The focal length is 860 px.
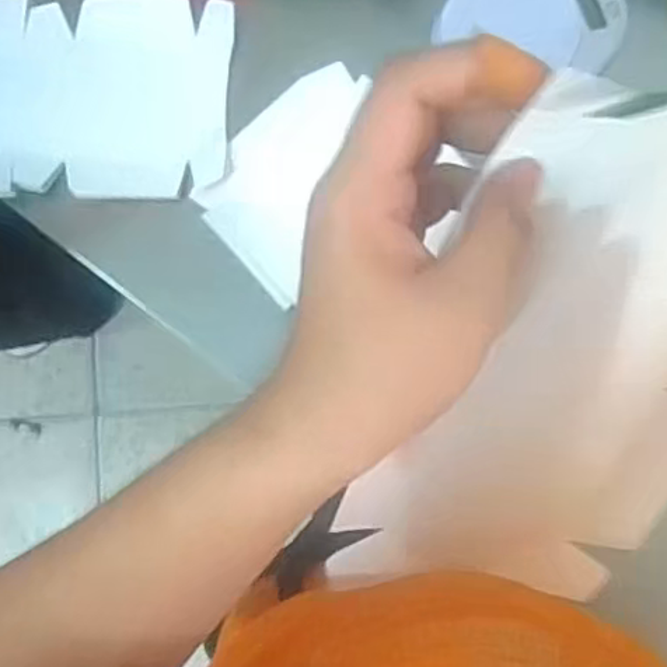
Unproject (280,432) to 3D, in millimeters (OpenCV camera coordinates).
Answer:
(-19, 35, 300)

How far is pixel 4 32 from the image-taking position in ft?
2.459

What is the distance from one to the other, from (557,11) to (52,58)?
42.4 cm

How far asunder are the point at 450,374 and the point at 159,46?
0.549 m

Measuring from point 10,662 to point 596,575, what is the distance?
1.024ft

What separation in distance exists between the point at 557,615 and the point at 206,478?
0.231 metres

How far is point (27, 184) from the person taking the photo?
721 mm

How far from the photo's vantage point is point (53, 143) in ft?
2.446

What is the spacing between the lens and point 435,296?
28.5cm

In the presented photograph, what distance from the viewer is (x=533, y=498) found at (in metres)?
0.465

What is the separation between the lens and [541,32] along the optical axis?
0.673 meters

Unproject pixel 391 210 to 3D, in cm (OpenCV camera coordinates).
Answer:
(1.8, -3.9, 27.8)

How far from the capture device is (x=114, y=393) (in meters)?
1.610

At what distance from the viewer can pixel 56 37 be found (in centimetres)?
75.1

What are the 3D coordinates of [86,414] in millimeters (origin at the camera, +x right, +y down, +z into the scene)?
(-471, 154, 1602)

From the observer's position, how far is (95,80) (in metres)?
0.749
